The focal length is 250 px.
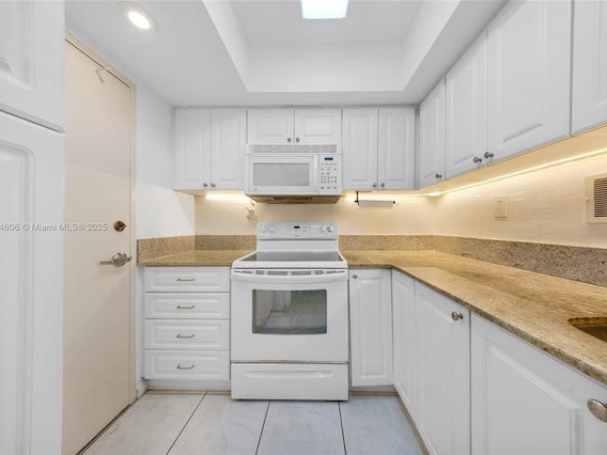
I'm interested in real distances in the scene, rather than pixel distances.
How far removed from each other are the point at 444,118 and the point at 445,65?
0.29 meters

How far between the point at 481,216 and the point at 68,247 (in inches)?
93.0

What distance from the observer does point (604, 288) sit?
911 millimetres

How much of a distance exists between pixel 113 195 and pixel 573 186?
2.33 m

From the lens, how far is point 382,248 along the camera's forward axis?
7.38 ft

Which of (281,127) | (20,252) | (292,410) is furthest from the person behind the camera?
(281,127)

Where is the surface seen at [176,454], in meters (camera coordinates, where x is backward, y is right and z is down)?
(-1.29, -0.63, 1.14)

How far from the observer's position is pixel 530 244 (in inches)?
49.5

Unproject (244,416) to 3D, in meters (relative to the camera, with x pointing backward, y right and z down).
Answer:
(-1.52, -0.35, 1.13)

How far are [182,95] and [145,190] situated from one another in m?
0.77

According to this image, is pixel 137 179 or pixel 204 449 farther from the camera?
pixel 137 179

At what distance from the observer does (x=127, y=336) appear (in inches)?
63.6

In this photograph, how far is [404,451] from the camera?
1.25 metres

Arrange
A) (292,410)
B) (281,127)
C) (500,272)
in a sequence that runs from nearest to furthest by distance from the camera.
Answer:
(500,272)
(292,410)
(281,127)

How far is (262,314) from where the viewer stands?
5.41 ft

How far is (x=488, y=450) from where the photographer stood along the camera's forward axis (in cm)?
73

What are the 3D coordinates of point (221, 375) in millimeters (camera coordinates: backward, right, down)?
(-1682, -535, 979)

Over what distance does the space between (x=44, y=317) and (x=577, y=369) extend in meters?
1.09

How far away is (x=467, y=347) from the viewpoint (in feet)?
2.72

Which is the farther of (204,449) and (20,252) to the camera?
(204,449)

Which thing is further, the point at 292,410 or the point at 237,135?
the point at 237,135

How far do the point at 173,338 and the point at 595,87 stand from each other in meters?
2.29

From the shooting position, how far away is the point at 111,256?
149 centimetres
